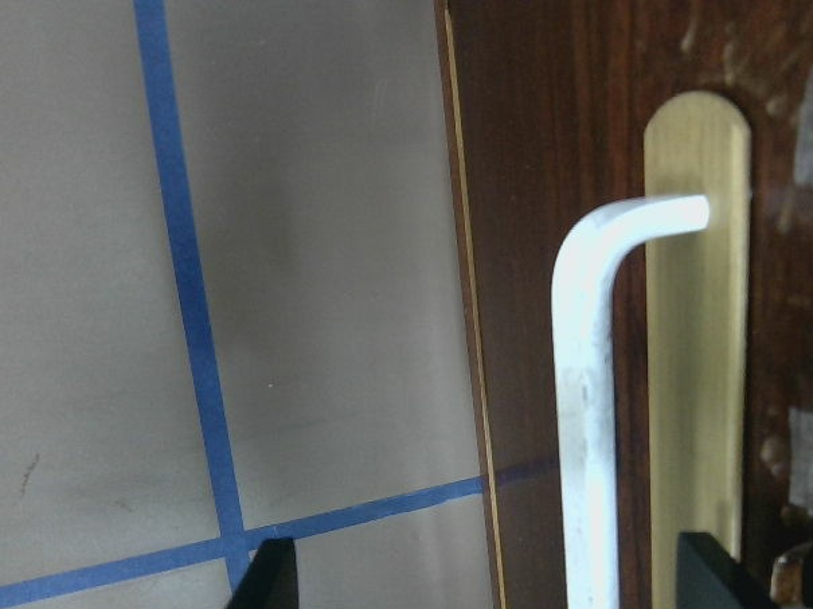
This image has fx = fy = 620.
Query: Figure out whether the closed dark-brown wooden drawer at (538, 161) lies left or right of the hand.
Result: Right
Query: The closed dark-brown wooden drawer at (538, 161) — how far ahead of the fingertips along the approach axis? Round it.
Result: 2 in
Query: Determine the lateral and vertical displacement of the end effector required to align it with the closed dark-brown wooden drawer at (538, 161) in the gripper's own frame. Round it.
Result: Right: 1 in / up: 4 in
